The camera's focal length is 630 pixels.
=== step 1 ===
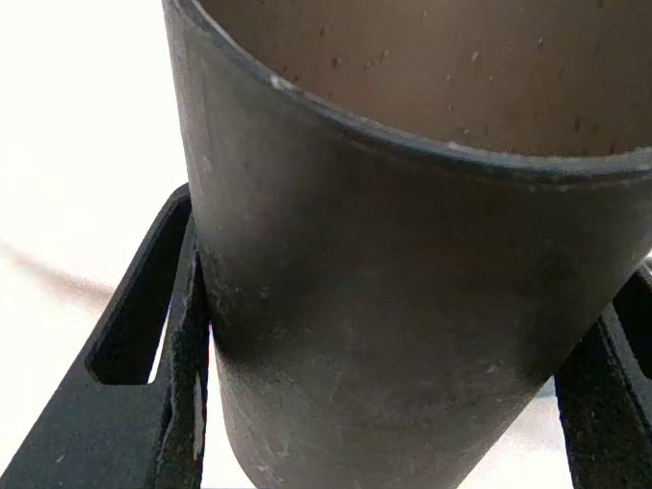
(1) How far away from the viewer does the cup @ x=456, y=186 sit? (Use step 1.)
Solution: ~7.1 centimetres
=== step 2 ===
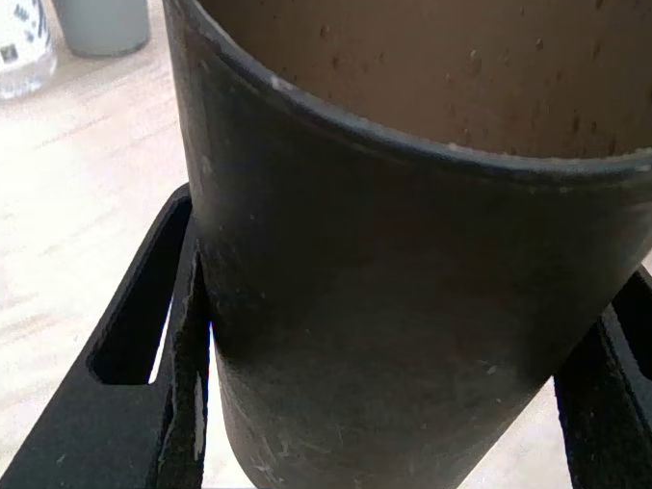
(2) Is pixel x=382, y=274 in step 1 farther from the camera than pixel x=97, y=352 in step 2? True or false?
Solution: False
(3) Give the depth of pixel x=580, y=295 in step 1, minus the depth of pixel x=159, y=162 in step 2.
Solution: -26.7 centimetres
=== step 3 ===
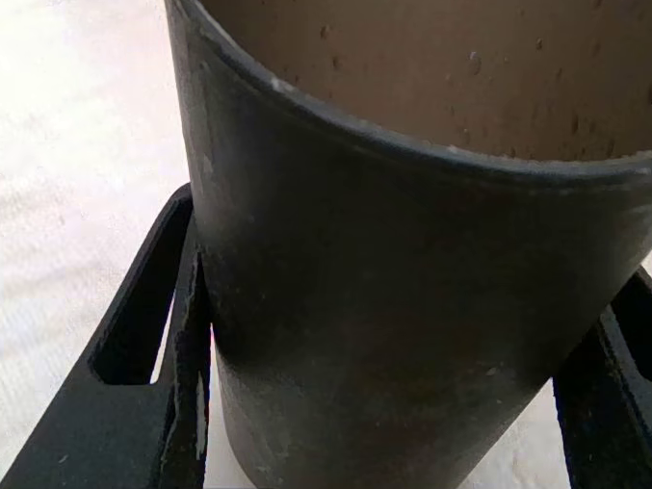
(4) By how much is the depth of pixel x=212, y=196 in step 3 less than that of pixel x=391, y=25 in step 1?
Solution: 7.2 centimetres
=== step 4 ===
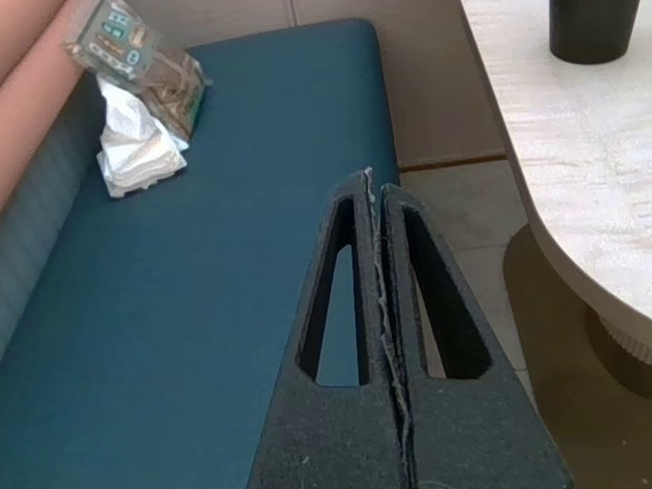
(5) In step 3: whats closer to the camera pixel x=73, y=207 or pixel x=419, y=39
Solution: Pixel x=419, y=39
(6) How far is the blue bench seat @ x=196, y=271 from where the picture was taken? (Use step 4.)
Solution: ~80.4 centimetres
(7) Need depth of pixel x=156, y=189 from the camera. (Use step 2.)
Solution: ~34.3 centimetres
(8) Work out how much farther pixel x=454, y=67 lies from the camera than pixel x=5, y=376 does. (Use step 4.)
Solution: ~75.0 centimetres
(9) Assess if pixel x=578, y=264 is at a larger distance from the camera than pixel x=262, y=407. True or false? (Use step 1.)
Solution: False
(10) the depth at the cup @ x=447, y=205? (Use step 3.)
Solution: ~5.9 centimetres
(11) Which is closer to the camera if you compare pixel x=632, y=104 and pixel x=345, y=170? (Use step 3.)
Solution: Pixel x=345, y=170
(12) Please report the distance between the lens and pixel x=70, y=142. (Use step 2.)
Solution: ~37.5 centimetres
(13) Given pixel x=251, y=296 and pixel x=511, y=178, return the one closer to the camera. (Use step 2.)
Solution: Pixel x=511, y=178
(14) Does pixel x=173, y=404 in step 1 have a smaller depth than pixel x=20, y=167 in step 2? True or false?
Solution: True
